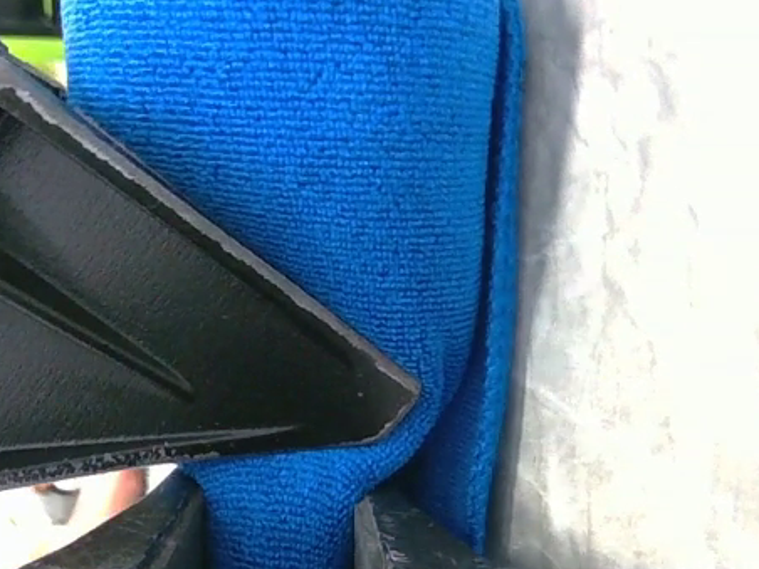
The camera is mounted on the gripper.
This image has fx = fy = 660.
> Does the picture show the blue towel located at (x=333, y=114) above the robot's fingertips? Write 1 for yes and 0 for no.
1
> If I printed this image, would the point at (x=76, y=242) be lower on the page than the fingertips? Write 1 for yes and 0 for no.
0
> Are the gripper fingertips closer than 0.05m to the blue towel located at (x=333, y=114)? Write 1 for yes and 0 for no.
0
